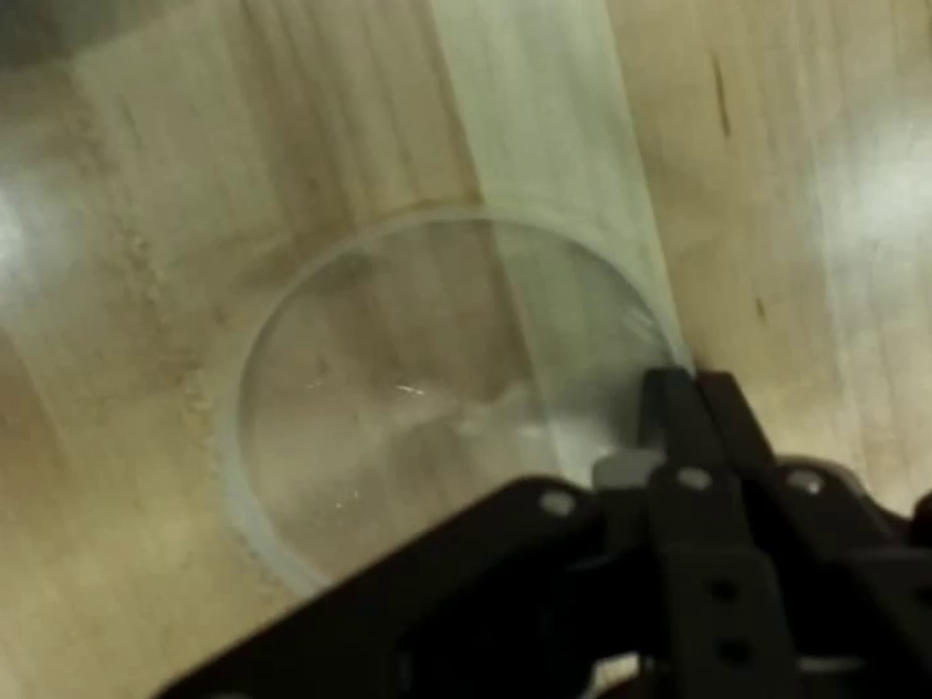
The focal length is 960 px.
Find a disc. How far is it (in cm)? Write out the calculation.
Pixel: (433, 412)
Opposite edges: (227, 460), (630, 284)
Apparent size = sqrt((630 - 227)**2 + (460 - 284)**2) = 440 px
Real size ~ 7.8 cm
Depth = focal length * real size / apparent size = 960 * 7.8 / 440 = 17.0 cm
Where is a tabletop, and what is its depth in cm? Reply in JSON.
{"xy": [837, 294], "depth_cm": 17.1}
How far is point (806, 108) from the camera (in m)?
0.160
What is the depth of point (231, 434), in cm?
16.8
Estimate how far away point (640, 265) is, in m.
0.166
